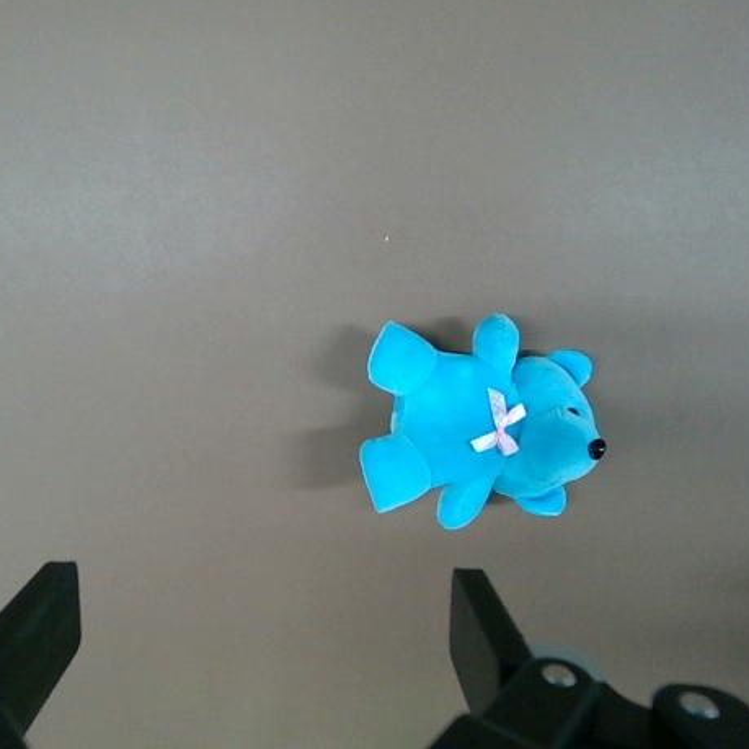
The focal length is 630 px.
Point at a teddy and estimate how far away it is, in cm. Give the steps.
Pixel: (493, 418)
Endpoints: (390, 427), (591, 412)
Span in the image = sqrt((591 - 390)^2 + (427 - 412)^2) = 202 px
Real span ≈ 16.6 cm
Depth = focal length * real span / span in the image = 630 * 16.6 / 202 = 51.8 cm
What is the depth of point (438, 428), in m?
0.510
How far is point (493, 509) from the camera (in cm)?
58.2
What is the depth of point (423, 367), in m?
0.515
